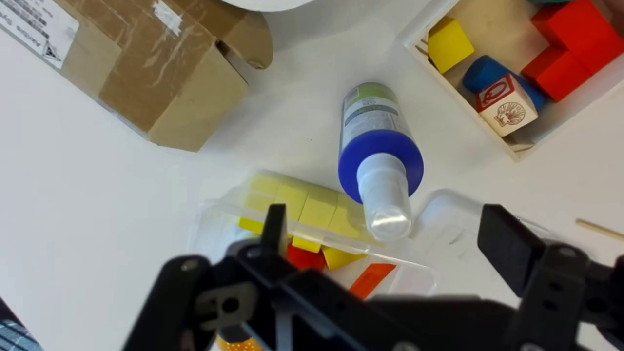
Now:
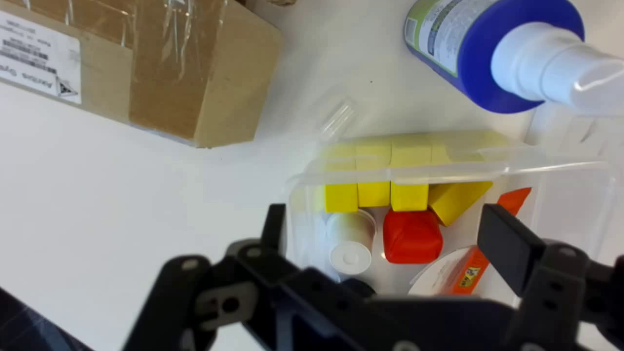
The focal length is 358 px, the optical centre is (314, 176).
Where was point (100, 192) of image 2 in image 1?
[45, 136]
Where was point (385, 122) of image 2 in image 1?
[310, 174]
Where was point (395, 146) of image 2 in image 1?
[310, 196]
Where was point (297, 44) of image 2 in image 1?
[262, 89]
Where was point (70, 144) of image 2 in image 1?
[34, 86]
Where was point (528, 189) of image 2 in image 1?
[393, 266]
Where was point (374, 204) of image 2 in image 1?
hidden
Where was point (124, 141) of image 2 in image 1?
[86, 103]
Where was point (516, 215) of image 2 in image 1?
[380, 282]
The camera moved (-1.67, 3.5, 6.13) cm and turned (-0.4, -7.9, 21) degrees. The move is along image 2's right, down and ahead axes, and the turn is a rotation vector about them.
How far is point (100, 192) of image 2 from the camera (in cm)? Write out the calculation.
In image 1: (45, 136)
Lens distortion: small
With the camera's turn undone = (45, 136) rotated by (0.4, 7.9, -21) degrees = (117, 219)
Shift in y = 219 - 192 = 27 px
Pixels from centre = 219 - 176 = 43 px
Depth = (focal length * move down - pixels from centre * move ahead) / shift = (358 * 3.5 - 43 * 6.13) / 27 = (1253 - 263.59) / 27 = 989.41 / 27 = 36.6 cm
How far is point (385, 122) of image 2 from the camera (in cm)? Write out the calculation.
In image 1: (310, 174)
Lens distortion: small
With the camera's turn undone = (310, 174) rotated by (0.4, 7.9, -21) degrees = (358, 164)
Shift in y = 164 - 122 = 42 px
Pixels from centre = 164 - 176 = -12 px
Depth = (focal length * move down - pixels from centre * move ahead) / shift = (358 * 3.5 - (-12) * 6.13) / 42 = (1253 - (-73.56)) / 42 = 1326.56 / 42 = 31.6 cm
